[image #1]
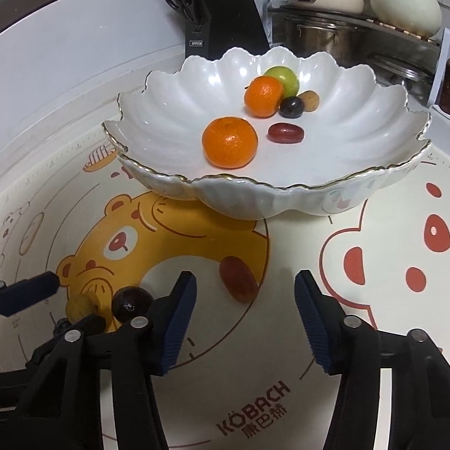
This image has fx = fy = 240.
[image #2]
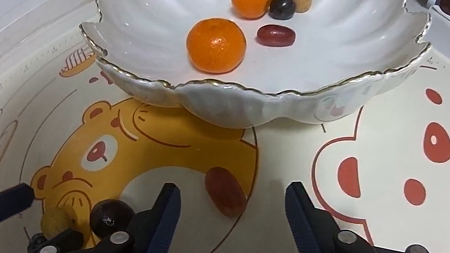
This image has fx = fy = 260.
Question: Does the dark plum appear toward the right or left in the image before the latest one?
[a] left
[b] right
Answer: [a]

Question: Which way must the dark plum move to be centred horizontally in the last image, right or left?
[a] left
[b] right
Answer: [b]

